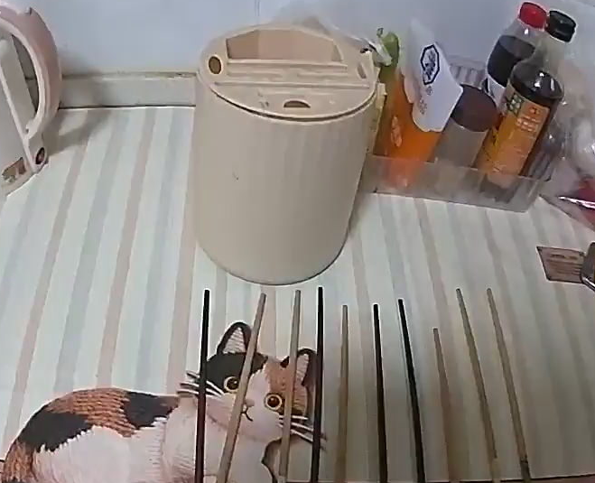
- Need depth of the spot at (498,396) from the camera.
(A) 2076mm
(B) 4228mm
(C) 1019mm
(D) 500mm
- D
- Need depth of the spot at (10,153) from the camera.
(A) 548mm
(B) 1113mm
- A
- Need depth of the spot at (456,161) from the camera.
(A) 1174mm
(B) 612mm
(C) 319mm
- B
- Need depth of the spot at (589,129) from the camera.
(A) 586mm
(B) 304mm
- A
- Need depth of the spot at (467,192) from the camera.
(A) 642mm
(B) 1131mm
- A
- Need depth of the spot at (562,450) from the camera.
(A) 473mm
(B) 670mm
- A
